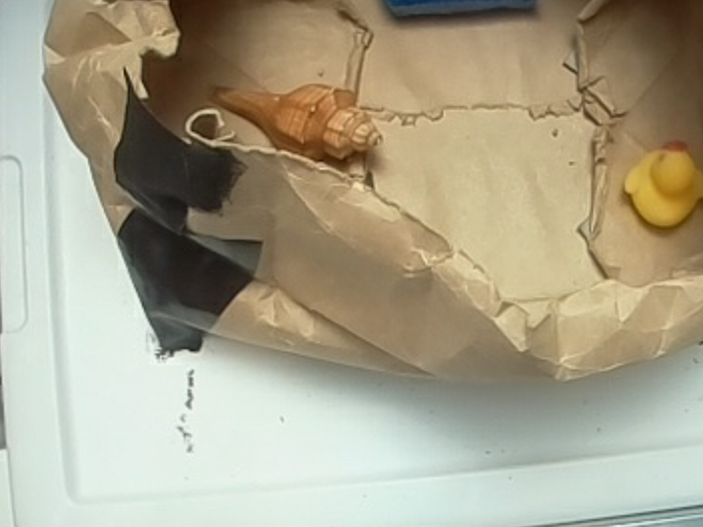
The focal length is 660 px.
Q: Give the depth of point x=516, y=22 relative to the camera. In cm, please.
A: It's about 31.4 centimetres away.
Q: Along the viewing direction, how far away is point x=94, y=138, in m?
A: I'd estimate 0.211 metres.
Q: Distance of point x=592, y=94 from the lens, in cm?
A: Estimated at 30.0 centimetres.
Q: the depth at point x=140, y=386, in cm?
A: The depth is 29.3 centimetres.
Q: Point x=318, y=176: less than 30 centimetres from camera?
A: Yes
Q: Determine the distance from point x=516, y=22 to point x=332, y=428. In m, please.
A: I'd say 0.204 metres.
